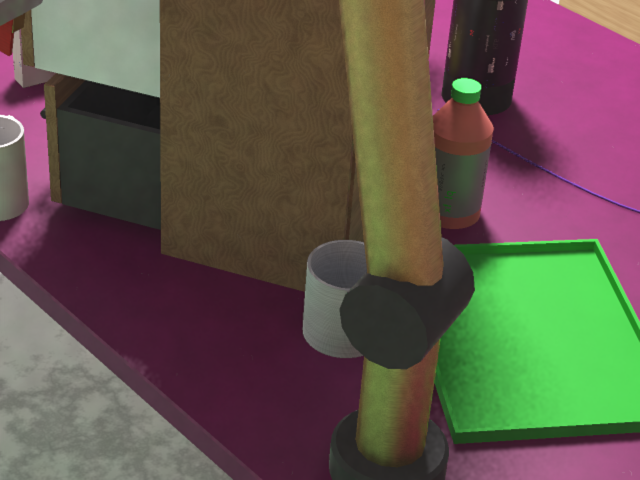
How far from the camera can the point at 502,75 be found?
172.8 centimetres

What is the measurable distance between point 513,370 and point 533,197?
307 millimetres

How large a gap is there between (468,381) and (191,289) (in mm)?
297

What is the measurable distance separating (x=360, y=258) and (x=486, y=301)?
5.84 inches

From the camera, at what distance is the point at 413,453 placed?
3.967ft

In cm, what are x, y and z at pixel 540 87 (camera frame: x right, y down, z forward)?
(28.0, -19.4, 182.0)

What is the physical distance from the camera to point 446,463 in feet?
4.02

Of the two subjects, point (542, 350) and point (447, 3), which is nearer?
point (542, 350)

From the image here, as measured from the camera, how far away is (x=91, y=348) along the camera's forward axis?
1.40 m

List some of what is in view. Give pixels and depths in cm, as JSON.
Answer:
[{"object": "mug", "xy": [12, 169], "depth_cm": 149.1}]

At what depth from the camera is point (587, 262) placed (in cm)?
151.8

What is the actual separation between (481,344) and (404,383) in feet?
0.85

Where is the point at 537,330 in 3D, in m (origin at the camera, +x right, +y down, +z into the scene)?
(0.216, 0.090, 1.421)

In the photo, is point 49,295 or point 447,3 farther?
point 447,3

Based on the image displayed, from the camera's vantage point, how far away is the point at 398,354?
1.12 metres

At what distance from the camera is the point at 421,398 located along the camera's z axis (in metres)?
1.17

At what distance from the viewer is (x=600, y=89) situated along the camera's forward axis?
1825mm

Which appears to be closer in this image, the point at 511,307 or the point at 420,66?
the point at 420,66
